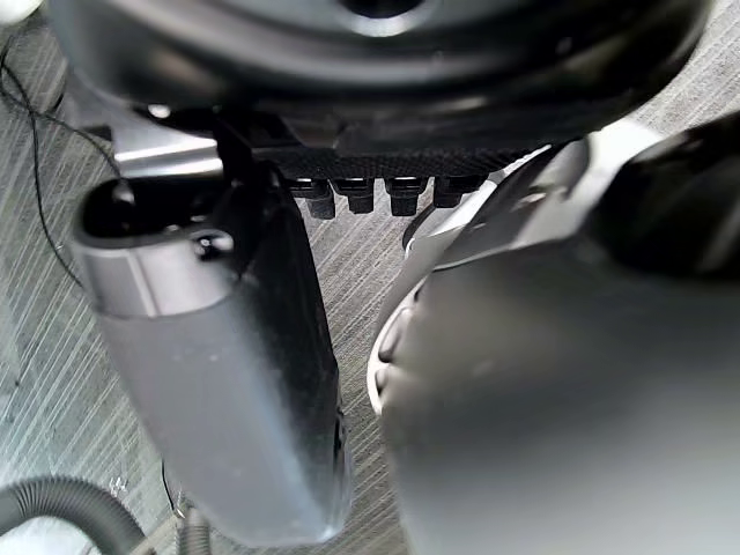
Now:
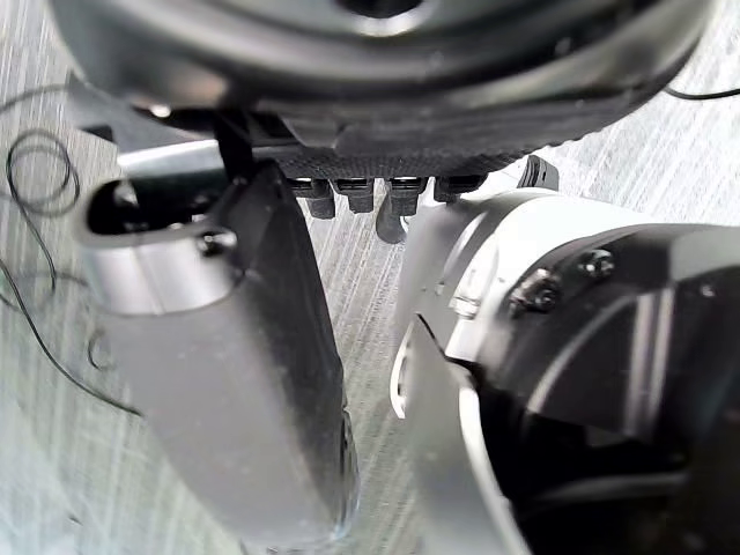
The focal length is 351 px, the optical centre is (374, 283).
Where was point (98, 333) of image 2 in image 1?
hidden
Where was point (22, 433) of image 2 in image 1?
out of view
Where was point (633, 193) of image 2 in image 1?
hidden
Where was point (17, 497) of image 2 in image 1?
out of view
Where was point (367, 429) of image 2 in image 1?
hidden
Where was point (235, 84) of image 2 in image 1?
on the gripper
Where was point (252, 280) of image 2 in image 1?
on the gripper
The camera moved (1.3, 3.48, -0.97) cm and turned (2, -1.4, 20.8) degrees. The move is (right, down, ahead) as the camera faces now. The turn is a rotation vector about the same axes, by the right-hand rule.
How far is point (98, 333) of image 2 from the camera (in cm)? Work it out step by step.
Same point in image 1: hidden, so can't triangulate
Estimated depth ≈ 73.5 cm
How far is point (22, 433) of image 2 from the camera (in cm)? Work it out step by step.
Same point in image 1: out of view, so can't triangulate
Estimated depth ≈ 82.2 cm
